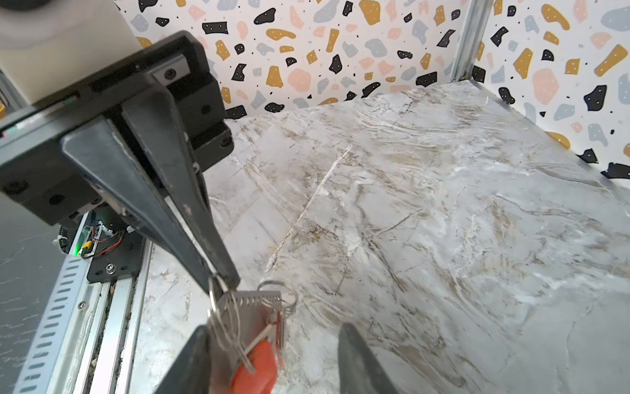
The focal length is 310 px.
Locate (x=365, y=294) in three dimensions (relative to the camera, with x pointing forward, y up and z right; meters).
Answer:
(0.418, -0.111, 0.059)

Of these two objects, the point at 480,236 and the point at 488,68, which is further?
the point at 488,68

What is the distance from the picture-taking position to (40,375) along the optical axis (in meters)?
0.338

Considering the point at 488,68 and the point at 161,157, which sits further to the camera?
the point at 488,68

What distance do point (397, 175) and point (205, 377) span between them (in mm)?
509

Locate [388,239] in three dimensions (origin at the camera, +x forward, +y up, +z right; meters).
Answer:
(0.474, -0.054, 0.101)

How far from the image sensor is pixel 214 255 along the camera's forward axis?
0.113m

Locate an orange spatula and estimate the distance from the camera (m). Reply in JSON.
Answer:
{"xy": [255, 373], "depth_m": 0.113}

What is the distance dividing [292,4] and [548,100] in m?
0.531

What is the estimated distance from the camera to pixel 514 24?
2.212 feet

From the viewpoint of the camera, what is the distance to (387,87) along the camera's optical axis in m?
0.816

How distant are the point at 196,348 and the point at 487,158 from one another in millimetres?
616

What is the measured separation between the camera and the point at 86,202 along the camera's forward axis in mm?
143

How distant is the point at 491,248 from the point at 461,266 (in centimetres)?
5.5

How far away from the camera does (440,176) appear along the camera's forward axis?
562 mm

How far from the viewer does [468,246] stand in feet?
1.537

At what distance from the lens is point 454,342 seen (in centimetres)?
38.6

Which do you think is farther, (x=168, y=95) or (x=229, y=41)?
(x=229, y=41)
